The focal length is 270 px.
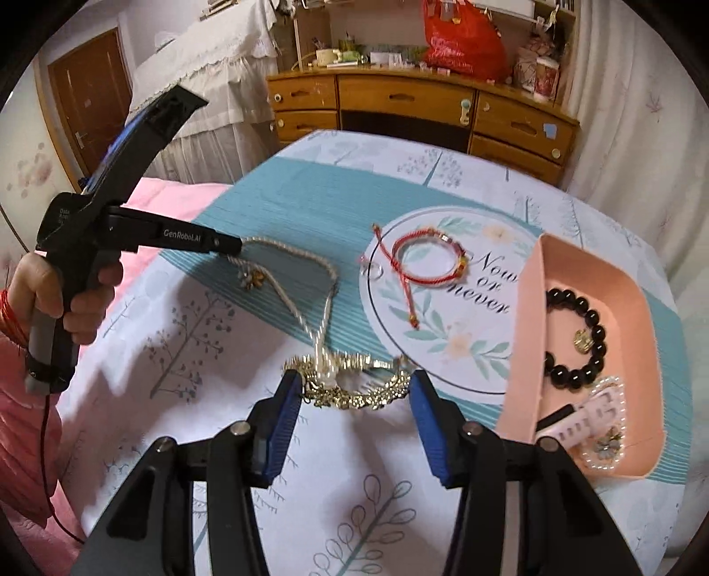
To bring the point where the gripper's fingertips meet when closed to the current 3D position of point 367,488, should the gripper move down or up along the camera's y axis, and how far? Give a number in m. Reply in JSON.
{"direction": "down", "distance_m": 0.067}

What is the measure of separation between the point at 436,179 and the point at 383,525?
0.345 metres

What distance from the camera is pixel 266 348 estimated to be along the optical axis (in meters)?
0.183

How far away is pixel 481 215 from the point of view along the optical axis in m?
0.257

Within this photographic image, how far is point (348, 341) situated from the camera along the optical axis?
0.601 feet

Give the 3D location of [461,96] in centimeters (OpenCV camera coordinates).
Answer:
(33.4, -65.6, 61.8)

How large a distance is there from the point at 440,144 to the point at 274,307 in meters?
0.891

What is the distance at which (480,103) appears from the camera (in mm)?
604

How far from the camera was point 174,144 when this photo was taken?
1124 mm

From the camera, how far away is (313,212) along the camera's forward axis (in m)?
0.268

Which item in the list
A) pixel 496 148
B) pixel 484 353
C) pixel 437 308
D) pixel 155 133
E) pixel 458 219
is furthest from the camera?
pixel 496 148

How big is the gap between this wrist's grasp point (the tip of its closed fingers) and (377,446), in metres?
0.049

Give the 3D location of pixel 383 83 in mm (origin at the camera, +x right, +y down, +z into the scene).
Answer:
(95, -751, 688)

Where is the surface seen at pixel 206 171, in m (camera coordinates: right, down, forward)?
(-0.840, -0.754, 1.229)

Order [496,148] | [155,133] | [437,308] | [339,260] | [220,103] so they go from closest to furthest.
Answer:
1. [155,133]
2. [437,308]
3. [339,260]
4. [496,148]
5. [220,103]

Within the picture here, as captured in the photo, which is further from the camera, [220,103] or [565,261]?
[220,103]

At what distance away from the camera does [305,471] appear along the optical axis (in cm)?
13.5

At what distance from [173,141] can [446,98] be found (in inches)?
57.88

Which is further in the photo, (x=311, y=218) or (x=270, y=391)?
(x=311, y=218)

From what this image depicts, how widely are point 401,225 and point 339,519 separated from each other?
0.796 ft

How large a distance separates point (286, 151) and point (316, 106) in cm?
71.6

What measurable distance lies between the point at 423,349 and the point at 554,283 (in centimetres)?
14.6

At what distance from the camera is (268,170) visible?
1.113ft

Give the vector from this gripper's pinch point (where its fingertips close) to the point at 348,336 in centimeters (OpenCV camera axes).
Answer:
(-0.6, -1.5, 5.7)

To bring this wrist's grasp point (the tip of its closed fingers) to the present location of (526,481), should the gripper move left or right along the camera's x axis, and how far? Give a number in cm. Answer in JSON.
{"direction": "right", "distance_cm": 4.9}

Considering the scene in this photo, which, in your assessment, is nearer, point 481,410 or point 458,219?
point 481,410

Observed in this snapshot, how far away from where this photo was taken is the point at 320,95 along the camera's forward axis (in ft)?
2.635
